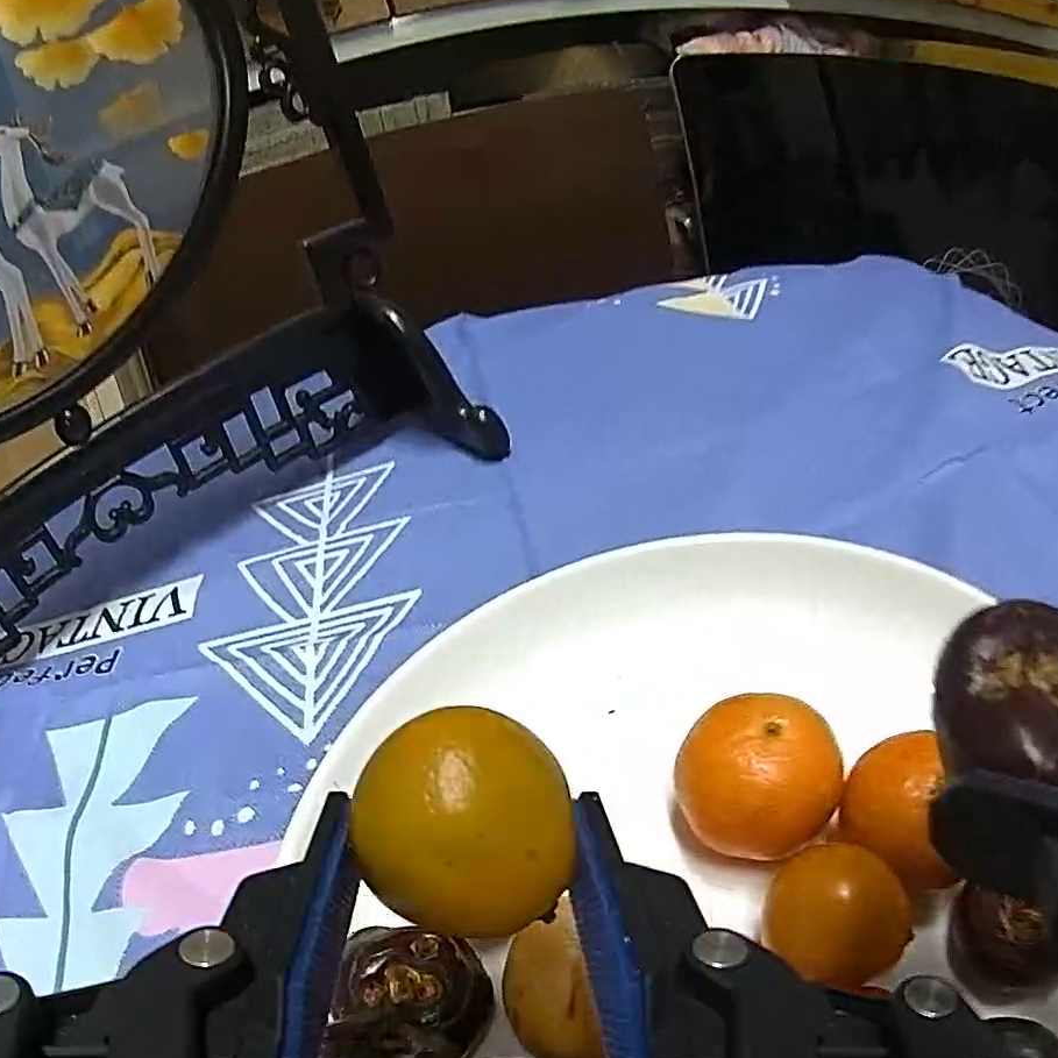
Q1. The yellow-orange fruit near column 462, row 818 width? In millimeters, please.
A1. 33 mm or so.

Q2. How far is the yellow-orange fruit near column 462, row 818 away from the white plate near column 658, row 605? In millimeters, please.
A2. Around 164 mm.

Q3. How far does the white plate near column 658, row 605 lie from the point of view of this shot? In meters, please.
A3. The camera is 0.241 m from the white plate near column 658, row 605.

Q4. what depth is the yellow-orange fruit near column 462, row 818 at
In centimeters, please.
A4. Somewhere near 9.7 cm.

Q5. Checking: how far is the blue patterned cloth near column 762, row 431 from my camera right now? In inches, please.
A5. Around 13.2 in.

